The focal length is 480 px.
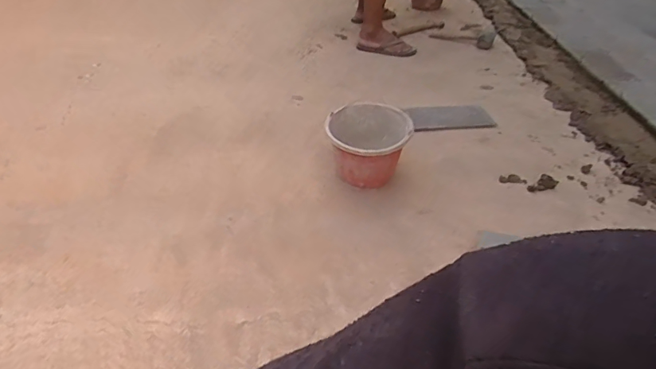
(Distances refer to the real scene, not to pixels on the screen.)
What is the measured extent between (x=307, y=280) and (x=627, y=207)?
2.861 feet

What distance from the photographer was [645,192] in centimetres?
126.7

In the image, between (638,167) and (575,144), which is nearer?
(638,167)

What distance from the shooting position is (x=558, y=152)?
1445 millimetres

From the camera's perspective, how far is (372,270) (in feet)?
3.34

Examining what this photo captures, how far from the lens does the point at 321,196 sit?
1.29 metres

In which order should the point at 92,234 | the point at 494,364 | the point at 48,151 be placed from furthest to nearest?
the point at 48,151, the point at 92,234, the point at 494,364

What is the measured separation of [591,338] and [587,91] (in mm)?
1870

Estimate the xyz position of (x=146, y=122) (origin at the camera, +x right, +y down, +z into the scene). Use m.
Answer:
(-0.610, -0.207, 1.592)

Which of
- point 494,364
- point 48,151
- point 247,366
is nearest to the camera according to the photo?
point 494,364

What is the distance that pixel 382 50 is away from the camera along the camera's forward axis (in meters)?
2.24

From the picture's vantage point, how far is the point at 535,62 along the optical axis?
207.4 centimetres

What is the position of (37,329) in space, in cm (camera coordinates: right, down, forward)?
(-56.1, 28.1, 91.9)

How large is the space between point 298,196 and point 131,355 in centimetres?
57.7

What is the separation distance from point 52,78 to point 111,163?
2.990 feet

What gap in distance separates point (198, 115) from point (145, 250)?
0.72m

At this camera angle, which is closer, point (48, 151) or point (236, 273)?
point (236, 273)

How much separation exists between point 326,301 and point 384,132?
0.63 metres

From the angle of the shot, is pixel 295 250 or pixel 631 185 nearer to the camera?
pixel 295 250

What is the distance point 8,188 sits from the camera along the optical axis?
128.6cm

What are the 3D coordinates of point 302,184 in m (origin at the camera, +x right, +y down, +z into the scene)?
(-0.072, -0.001, 1.319)

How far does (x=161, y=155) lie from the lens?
4.734ft

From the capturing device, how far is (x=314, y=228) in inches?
47.50
